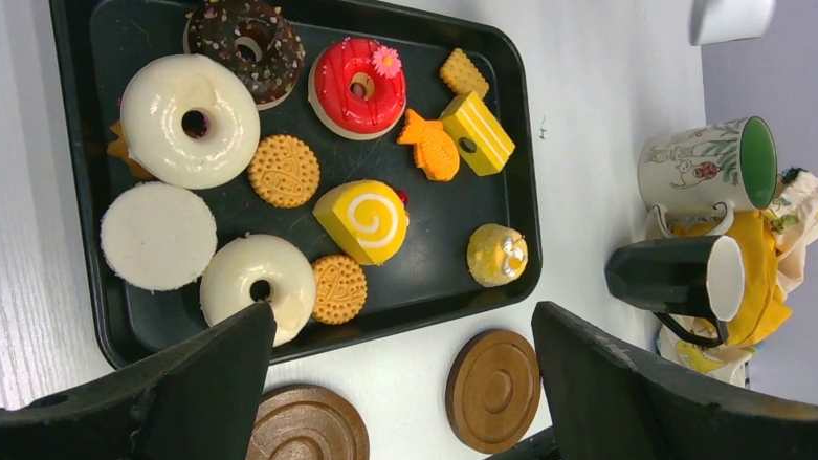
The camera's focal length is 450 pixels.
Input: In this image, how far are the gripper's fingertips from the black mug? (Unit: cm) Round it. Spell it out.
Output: Thirty-nine centimetres
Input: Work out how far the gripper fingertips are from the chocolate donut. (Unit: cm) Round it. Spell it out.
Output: Twenty-one centimetres
